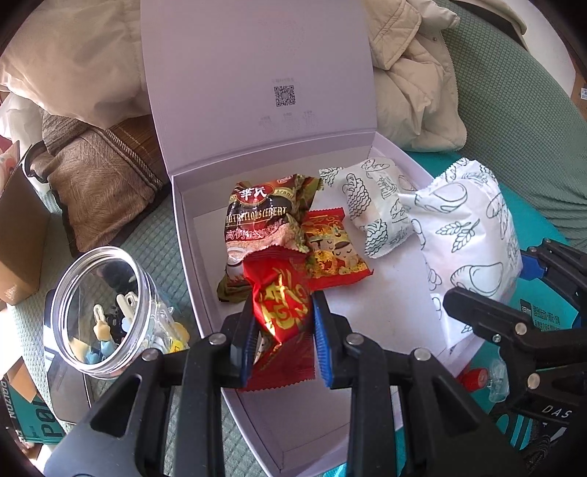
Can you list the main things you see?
I see an open pale box, several red and patterned packets, white packets with leaf drawings, a clear jar of small items, pale bulky fabric, a brown quilted item and black gripper parts.
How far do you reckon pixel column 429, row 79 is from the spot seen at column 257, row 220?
312 mm.
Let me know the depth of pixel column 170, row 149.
155 mm.
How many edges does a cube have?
Twelve edges
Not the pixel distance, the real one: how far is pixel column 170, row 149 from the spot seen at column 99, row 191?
101 mm.
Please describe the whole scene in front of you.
An open pale box with its lid raised sits on a fabric surface, with colourful packets inside it. Black gripper jaws reach in from the bottom, and another black gripper is at the right beside a white packet with leaf drawings. A clear jar of small items lies to the left, with bulky pale fabric and a brown quilted item behind.
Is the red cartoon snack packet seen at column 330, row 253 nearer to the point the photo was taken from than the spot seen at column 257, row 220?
Nope.
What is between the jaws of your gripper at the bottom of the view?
A shiny red packet
